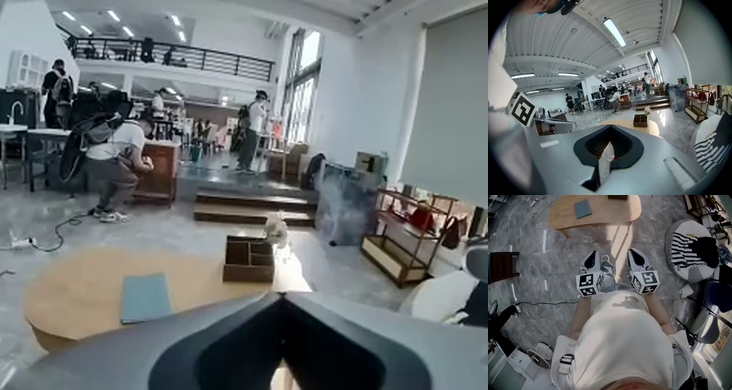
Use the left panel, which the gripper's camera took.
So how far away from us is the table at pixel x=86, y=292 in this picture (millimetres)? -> That's 664 mm.
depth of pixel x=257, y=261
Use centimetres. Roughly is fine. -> 87 cm.
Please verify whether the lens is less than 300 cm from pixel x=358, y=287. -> Yes.
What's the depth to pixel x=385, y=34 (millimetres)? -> I'd say 1983 mm.
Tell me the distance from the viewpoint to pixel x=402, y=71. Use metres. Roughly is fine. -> Approximately 1.80 m.
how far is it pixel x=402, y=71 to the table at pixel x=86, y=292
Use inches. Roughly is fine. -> Around 112 in, point to point.
